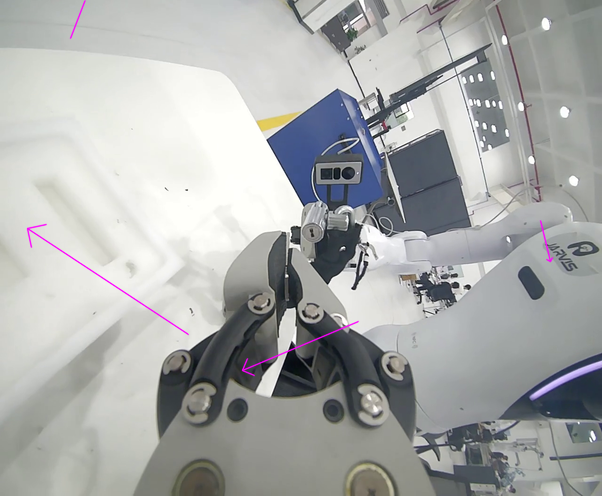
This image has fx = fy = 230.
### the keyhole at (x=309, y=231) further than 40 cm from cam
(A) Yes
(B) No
B

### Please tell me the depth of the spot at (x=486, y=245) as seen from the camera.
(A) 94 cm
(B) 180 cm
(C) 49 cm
C

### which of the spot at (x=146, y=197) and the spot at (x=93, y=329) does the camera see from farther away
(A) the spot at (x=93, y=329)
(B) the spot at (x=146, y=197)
B

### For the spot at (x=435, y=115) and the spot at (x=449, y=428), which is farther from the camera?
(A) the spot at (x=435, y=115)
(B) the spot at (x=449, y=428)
A

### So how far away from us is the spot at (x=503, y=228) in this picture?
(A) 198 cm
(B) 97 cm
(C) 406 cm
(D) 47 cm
D

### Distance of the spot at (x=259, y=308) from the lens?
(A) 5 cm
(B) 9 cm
B

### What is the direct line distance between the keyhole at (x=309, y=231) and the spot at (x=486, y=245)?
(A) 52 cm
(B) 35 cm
A

